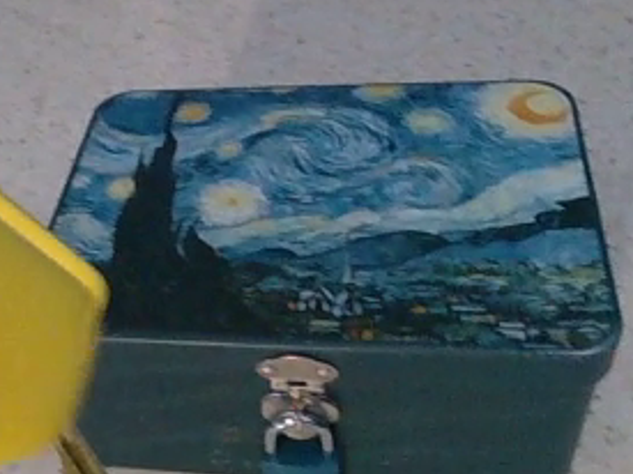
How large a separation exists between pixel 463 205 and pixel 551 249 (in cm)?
3.0

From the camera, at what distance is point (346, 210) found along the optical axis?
29.5 cm

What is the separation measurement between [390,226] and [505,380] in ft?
0.197

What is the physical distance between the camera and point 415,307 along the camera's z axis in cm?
26.4

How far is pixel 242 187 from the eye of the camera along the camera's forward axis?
1.005ft

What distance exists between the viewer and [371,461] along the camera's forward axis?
0.967 feet

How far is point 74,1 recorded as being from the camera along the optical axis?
1.886 ft

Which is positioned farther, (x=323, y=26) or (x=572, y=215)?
(x=323, y=26)

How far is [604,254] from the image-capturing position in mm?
277

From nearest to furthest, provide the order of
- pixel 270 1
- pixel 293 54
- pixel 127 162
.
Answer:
pixel 127 162
pixel 293 54
pixel 270 1

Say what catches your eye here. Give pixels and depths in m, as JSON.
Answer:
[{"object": "hasp", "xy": [293, 385], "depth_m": 0.266}, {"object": "Starry Night tin box", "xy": [346, 235], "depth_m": 0.287}]

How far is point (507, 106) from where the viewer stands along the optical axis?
0.333m

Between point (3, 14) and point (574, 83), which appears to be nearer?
point (574, 83)

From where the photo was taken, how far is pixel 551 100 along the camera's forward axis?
0.334m

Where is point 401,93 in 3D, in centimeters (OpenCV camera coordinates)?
(2.9, -5.2, 34.2)

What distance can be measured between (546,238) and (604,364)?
4.4cm

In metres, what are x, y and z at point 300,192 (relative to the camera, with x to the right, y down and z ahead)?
(-0.006, -0.015, 0.303)
